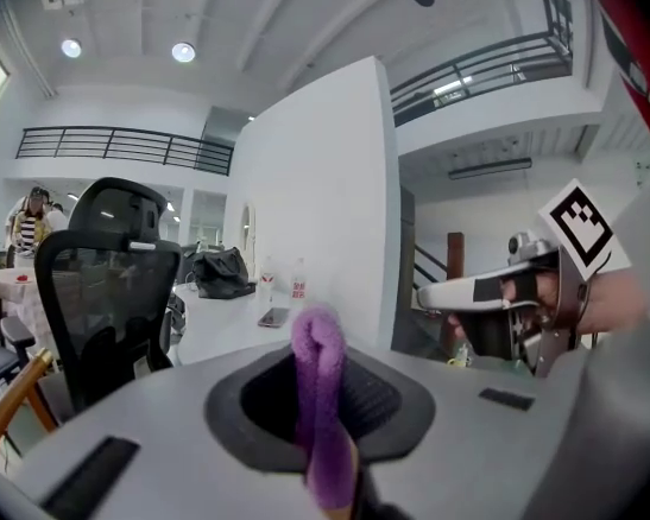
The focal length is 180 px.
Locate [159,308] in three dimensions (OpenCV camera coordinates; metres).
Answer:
(-0.592, 0.181, 0.491)

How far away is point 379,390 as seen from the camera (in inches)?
2.53

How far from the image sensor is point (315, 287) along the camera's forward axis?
0.88m

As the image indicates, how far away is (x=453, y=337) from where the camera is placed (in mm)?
1553

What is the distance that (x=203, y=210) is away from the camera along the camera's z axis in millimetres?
3364

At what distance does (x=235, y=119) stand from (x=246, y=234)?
407.2 cm

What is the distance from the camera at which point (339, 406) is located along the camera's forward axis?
8.5 cm

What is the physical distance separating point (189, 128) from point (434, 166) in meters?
5.12

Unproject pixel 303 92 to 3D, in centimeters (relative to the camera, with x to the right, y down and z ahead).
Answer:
(-15.2, -135.2, 110.6)

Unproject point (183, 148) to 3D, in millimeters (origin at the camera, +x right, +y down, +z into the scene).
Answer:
(-3044, -2418, 2836)

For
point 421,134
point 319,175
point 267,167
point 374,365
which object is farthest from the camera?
point 421,134

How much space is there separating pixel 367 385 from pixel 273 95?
20.281ft

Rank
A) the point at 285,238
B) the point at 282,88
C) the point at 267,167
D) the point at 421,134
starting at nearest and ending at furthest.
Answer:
the point at 285,238 → the point at 267,167 → the point at 421,134 → the point at 282,88

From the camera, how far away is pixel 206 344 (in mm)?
354

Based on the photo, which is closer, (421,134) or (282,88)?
(421,134)

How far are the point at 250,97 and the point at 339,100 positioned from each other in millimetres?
4850

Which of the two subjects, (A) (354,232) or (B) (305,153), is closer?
(A) (354,232)

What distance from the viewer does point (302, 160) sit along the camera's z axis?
3.442ft

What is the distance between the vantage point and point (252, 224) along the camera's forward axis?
1.68 metres

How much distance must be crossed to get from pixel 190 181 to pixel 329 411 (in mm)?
4409

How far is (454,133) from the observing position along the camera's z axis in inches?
60.30

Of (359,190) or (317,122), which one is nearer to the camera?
(359,190)

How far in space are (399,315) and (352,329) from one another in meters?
0.20
